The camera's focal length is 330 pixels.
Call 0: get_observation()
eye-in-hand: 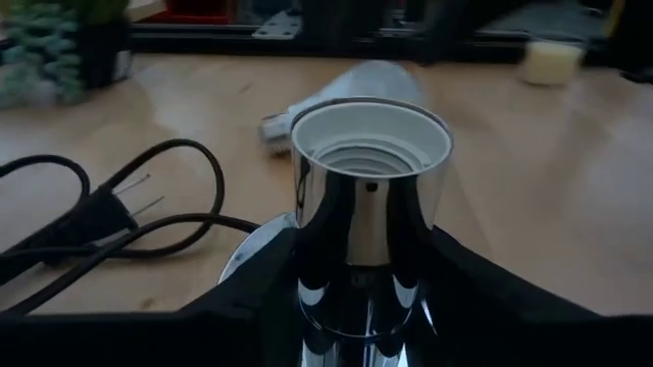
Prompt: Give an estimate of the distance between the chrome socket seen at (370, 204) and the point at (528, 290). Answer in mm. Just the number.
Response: 36

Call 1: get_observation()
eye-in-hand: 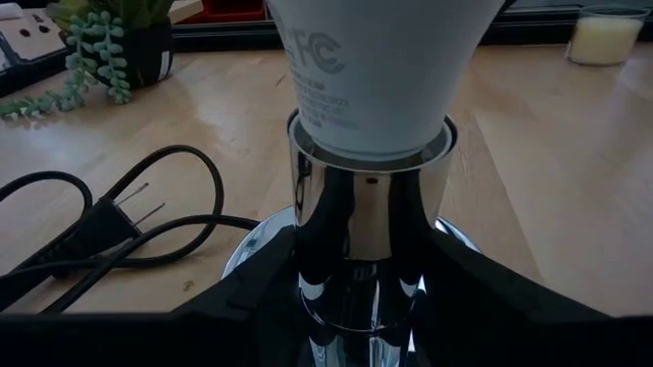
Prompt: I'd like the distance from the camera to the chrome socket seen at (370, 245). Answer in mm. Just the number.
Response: 81

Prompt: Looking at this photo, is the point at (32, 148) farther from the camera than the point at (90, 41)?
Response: No.

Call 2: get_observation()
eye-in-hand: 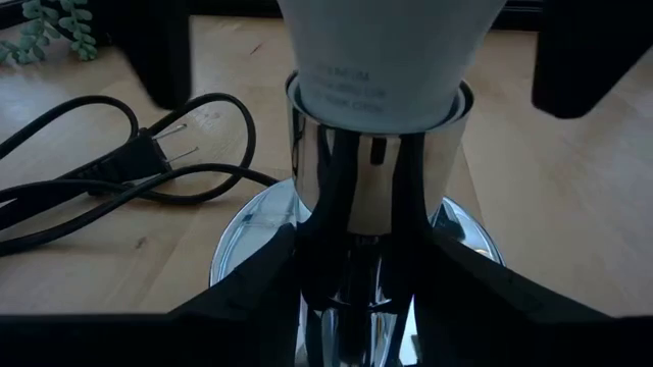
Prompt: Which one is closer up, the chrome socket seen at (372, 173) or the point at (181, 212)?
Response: chrome socket seen at (372, 173)

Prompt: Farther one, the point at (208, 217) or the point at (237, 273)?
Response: point at (208, 217)

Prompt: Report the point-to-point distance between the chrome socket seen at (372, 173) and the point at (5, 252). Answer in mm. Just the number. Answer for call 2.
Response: 161

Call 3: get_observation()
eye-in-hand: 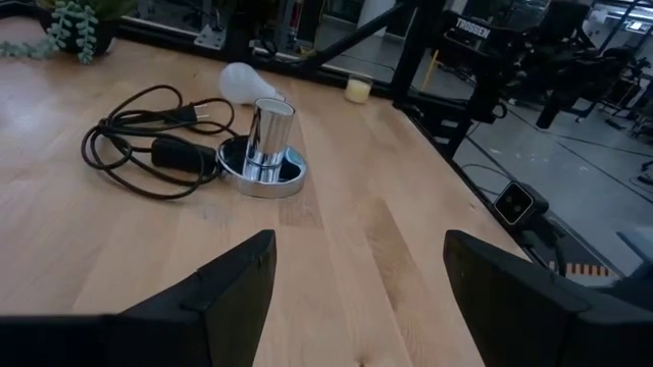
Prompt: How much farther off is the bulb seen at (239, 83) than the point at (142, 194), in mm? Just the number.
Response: 193

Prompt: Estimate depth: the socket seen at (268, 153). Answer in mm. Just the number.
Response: 322

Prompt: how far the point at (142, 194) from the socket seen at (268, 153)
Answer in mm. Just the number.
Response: 114

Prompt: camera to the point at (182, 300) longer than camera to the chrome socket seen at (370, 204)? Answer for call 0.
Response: Yes.

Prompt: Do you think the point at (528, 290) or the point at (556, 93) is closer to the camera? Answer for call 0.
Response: point at (528, 290)

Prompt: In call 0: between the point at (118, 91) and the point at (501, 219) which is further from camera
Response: point at (118, 91)

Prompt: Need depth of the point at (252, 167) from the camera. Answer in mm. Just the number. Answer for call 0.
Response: 208

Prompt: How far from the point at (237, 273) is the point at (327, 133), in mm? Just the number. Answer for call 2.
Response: 37

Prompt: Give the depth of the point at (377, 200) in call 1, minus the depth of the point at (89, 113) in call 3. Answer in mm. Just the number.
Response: -274

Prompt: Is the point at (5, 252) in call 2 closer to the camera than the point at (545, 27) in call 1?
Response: Yes.

